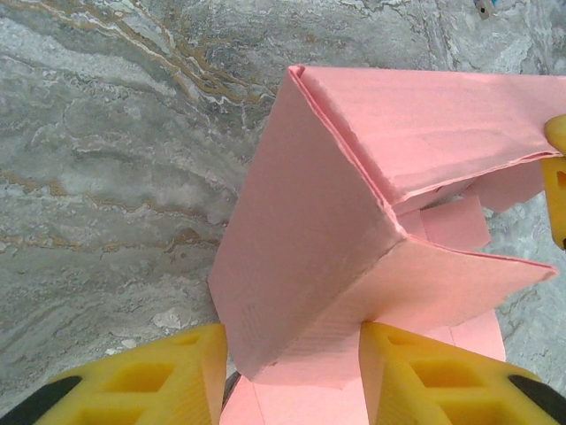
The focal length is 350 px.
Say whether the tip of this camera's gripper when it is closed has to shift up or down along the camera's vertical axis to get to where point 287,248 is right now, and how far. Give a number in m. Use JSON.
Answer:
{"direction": "up", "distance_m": 0.026}

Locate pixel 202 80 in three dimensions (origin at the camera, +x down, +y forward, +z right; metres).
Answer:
(-0.063, 0.164, -0.040)

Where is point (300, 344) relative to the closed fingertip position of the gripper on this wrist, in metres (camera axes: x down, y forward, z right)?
(0.002, 0.004, 0.002)

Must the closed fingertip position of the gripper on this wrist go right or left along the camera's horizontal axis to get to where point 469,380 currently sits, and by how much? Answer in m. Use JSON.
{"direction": "right", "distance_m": 0.033}

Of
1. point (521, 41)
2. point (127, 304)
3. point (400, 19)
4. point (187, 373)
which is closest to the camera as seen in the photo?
point (187, 373)

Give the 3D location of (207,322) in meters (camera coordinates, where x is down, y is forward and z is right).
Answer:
(0.046, 0.146, -0.034)

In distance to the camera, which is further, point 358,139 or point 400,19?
point 400,19

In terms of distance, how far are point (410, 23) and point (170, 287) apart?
0.858 feet

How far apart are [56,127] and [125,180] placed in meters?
0.030

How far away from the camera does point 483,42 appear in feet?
1.076

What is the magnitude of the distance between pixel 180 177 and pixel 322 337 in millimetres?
93

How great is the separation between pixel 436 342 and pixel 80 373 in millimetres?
73

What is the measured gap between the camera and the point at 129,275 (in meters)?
0.133

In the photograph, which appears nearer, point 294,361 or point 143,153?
point 294,361

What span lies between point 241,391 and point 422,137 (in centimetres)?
12.5

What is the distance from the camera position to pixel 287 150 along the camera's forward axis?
0.082 meters

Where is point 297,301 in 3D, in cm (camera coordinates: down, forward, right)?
(2.2, 8.8, 0.3)

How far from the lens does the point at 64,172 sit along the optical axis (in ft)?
0.418

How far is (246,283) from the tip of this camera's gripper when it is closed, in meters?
0.028

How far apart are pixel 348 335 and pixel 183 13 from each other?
0.527 ft

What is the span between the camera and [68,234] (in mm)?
125

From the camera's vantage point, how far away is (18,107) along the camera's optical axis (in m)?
0.123

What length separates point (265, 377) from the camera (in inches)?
4.78

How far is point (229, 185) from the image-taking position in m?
0.162

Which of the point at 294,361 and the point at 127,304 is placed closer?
the point at 294,361

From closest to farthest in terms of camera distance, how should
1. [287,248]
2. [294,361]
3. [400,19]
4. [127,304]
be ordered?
[287,248], [294,361], [127,304], [400,19]

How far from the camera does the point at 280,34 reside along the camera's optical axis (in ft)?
0.640
